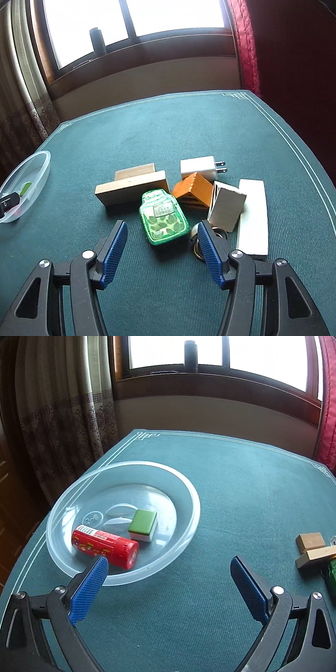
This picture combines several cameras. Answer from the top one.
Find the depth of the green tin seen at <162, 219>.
14.9 cm
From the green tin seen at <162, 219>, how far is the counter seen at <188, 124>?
22.9 cm
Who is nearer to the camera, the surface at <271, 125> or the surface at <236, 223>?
the surface at <236, 223>
